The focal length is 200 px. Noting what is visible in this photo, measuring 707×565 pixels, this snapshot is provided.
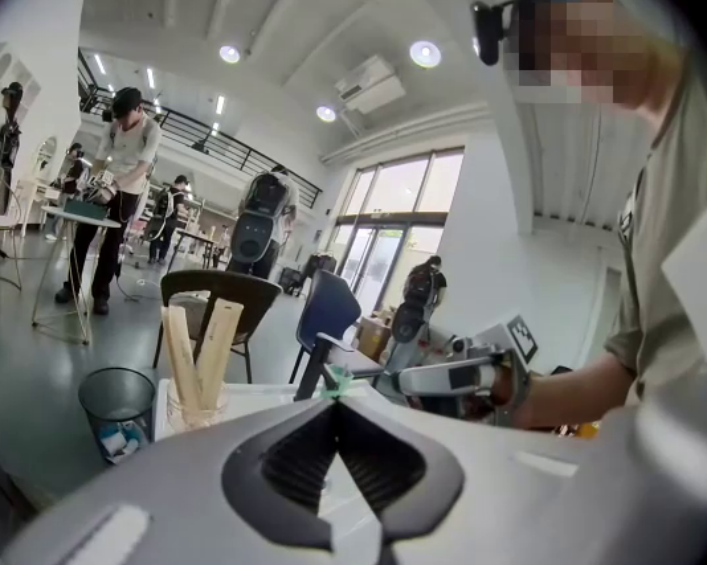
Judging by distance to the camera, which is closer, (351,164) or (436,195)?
(436,195)

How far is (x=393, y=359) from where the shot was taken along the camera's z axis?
2.040 metres

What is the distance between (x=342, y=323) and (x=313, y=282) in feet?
1.108

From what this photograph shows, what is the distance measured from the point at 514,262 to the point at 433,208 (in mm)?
1862

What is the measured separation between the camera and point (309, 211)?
19.077 feet

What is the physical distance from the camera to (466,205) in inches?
116.43

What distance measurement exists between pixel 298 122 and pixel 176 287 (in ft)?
20.591

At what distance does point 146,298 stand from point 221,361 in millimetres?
2073

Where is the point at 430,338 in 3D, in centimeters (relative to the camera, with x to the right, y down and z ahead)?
(102.1, 70.8, 248.7)

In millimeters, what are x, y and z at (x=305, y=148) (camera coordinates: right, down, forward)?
(-1339, -4020, 5330)

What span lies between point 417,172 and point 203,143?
208.09 inches

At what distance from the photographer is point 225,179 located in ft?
13.560

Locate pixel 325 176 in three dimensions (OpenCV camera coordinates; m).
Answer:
(-0.854, -3.435, 6.081)

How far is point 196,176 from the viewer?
3.880 metres

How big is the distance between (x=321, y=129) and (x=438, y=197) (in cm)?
412.5

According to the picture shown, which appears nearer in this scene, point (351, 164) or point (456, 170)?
point (456, 170)

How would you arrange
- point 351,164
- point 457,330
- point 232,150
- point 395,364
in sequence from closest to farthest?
1. point 395,364
2. point 457,330
3. point 232,150
4. point 351,164

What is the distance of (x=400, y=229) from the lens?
4.132 metres

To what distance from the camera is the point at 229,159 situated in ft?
13.845

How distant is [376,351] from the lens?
2569mm

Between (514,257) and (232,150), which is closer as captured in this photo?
(514,257)

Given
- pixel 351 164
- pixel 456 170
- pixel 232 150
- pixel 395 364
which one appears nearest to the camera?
pixel 395 364

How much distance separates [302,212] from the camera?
18.718 ft
